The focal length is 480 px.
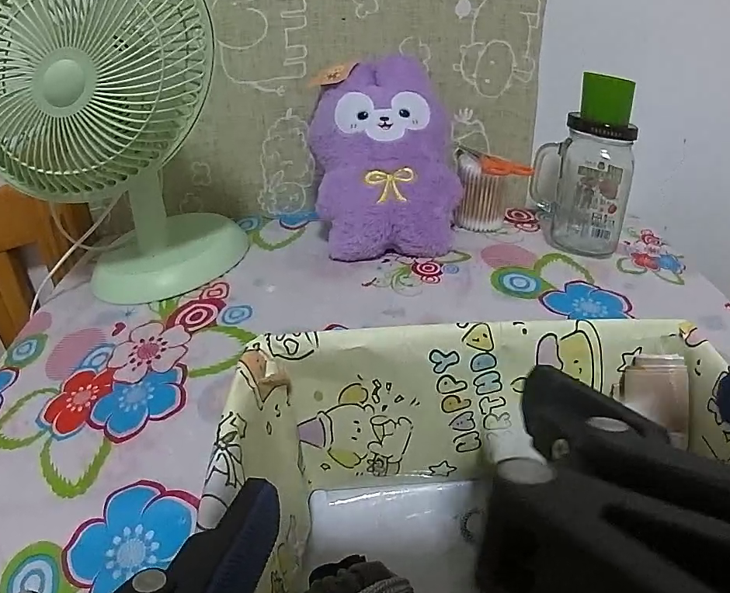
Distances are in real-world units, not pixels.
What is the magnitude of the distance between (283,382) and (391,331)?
45 mm

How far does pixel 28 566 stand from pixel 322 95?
0.460m

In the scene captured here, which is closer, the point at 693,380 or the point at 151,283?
the point at 693,380

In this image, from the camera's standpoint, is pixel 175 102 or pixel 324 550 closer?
pixel 324 550

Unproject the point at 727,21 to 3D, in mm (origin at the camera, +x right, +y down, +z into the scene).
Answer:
(459, -397, 423)

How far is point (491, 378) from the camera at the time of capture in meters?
0.184

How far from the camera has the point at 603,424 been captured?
0.254 ft

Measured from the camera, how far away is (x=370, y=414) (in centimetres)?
19.0

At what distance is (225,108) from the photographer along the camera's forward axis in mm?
498

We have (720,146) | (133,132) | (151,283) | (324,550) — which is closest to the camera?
(324,550)

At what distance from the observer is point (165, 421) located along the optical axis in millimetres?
275

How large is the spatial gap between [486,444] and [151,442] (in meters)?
0.196

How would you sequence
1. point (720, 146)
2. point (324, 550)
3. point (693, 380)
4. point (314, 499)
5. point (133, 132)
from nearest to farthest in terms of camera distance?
point (693, 380), point (324, 550), point (314, 499), point (133, 132), point (720, 146)

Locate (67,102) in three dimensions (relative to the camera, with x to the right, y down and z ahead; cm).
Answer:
(-21.1, -14.3, 27.0)

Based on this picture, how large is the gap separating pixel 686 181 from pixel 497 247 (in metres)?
0.345

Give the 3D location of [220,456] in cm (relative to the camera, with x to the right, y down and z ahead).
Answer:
(-4.2, 4.5, 12.8)

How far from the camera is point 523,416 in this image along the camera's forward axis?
0.113 meters

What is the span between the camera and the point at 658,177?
21.48 inches

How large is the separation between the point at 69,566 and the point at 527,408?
9.27 inches

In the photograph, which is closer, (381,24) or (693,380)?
(693,380)

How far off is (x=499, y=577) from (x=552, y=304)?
1.134 ft

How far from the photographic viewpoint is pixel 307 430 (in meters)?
0.194

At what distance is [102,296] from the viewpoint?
1.351 ft
